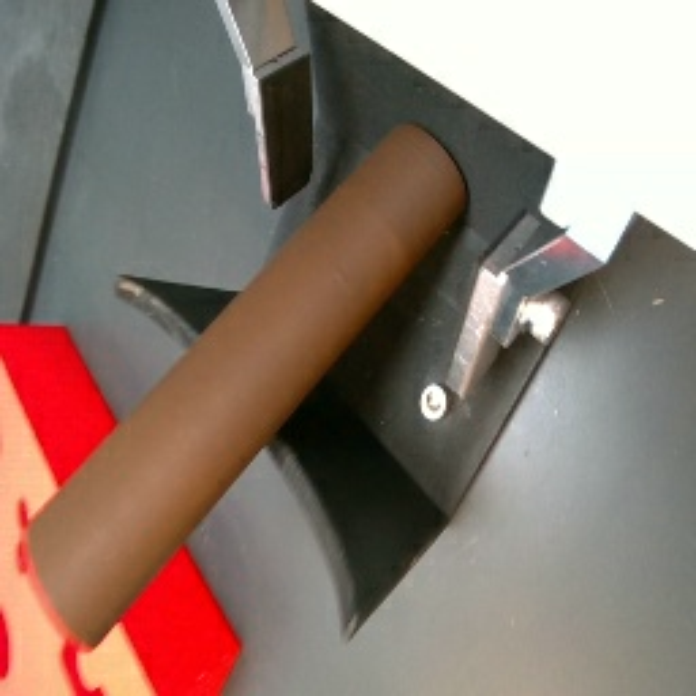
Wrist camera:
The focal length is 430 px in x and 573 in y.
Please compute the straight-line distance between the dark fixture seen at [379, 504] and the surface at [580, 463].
6.8 centimetres
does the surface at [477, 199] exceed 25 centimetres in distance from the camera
no
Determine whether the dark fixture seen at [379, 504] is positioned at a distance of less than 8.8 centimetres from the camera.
no
